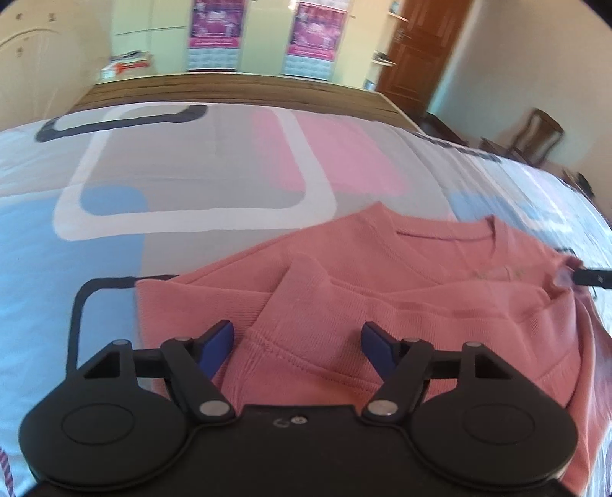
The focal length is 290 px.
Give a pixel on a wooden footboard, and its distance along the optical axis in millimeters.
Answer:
[229,88], 1276 millimeters

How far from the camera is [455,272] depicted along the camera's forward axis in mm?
217

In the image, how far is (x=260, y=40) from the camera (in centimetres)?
163.6

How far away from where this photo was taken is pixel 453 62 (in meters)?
2.349

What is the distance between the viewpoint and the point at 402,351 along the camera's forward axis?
0.104m

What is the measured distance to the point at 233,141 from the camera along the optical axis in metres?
0.274

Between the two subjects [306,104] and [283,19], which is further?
[283,19]

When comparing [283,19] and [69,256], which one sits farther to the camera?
[283,19]

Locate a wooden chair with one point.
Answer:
(536,133)

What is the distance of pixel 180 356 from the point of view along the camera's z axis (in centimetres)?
8.4

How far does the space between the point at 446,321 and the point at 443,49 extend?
3.513 meters

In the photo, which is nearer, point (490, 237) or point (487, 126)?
point (490, 237)

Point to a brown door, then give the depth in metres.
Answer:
(420, 50), 2.239 metres

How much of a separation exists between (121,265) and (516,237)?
40.7cm

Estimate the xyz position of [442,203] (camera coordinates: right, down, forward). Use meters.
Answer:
(0.161, -0.063, 0.287)

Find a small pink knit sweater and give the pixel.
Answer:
[402,275]

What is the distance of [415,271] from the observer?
0.679 ft

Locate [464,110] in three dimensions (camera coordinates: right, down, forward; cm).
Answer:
(184.6, -166.2, 246.5)

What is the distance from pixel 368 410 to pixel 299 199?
7.83 inches

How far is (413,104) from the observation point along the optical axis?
9.217ft

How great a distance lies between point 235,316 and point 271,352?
0.091ft

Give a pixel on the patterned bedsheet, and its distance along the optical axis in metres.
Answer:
(172,183), 0.218 metres
